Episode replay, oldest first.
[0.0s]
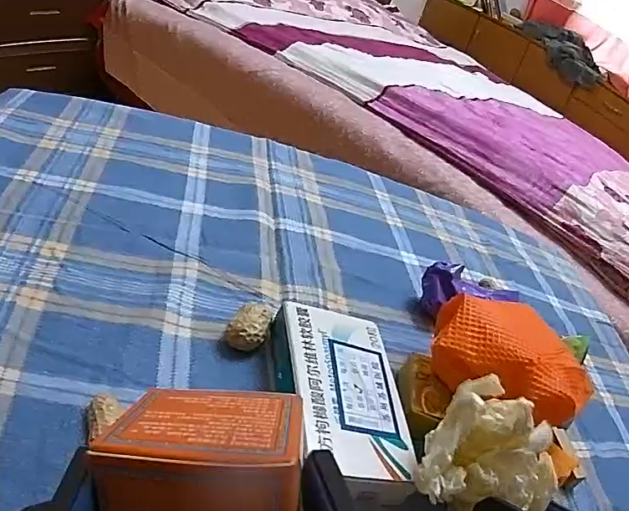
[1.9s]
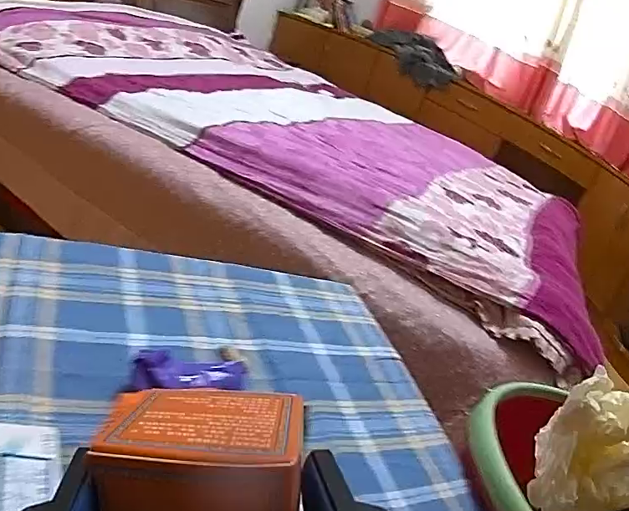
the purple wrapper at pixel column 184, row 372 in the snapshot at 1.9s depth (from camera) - 12.2 inches.
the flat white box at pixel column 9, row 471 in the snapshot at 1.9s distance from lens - 7.7 inches.
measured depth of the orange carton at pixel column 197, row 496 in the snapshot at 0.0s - 3.6 inches.
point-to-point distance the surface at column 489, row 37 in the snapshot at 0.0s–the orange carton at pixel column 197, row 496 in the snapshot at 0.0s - 139.4 inches.
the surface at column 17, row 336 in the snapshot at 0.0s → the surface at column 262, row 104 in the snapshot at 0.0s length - 39.1 inches.
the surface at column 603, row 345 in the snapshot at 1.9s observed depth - 92.9 inches.
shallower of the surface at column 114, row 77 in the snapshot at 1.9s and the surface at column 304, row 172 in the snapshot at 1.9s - The surface at column 304, row 172 in the snapshot at 1.9s.
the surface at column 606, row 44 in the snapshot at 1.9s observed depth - 107.2 inches.
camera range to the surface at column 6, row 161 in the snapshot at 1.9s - 46.9 inches.
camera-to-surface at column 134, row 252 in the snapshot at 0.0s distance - 10.0 inches.
